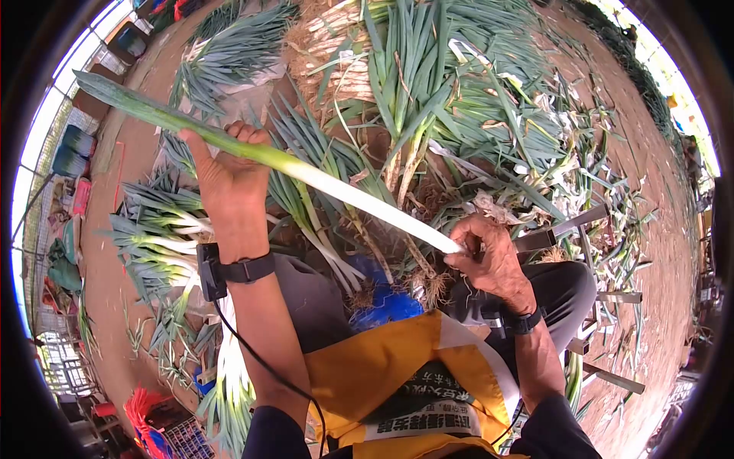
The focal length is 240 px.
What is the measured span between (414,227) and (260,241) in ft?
0.632

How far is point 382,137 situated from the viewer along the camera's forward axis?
864 mm

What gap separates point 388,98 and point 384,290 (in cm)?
61.4

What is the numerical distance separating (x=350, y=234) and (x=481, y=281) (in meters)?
0.553

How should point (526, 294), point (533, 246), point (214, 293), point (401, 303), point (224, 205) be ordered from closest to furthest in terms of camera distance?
point (224, 205), point (214, 293), point (526, 294), point (533, 246), point (401, 303)

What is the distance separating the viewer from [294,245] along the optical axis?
809 millimetres

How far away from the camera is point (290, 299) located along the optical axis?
28.9 cm

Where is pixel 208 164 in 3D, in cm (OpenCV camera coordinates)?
(-17.0, -6.9, 19.7)

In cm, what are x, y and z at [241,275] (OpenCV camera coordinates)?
(-13.8, 4.8, 22.2)

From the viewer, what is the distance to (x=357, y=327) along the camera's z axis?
0.730 meters

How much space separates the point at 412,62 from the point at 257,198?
0.670 meters

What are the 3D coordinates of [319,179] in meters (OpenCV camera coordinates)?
(-0.060, -0.059, 0.265)

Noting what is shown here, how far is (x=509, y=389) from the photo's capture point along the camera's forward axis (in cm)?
29.7

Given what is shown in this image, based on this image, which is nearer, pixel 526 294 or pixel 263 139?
pixel 263 139

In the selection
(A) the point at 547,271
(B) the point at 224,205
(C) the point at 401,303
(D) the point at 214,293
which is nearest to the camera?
(B) the point at 224,205

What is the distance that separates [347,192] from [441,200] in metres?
0.589

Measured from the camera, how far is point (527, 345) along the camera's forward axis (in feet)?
0.879

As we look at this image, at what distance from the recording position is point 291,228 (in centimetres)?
79.4

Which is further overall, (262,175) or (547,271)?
(547,271)

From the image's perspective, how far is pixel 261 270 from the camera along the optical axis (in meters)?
0.235

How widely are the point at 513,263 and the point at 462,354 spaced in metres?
0.199

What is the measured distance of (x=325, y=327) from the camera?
31.0 centimetres

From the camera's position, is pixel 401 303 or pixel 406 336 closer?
pixel 406 336
